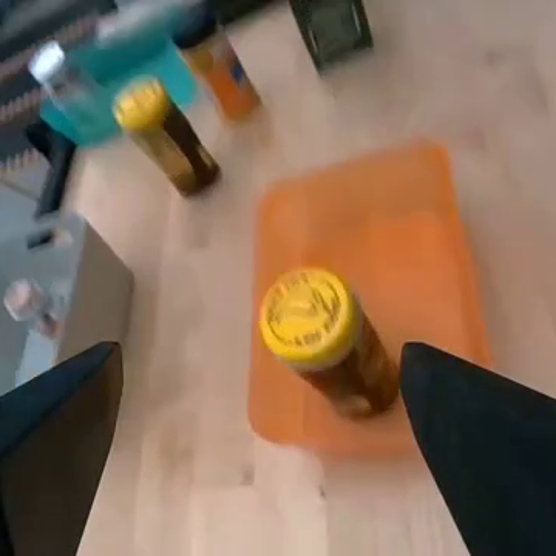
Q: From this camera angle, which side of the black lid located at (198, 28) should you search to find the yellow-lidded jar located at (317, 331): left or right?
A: right
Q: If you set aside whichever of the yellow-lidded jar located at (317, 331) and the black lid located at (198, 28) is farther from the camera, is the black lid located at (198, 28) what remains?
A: no
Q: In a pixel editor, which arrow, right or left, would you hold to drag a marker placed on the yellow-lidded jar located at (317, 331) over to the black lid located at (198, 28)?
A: left
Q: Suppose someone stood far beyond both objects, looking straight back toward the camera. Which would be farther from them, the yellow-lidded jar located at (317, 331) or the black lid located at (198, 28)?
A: the yellow-lidded jar
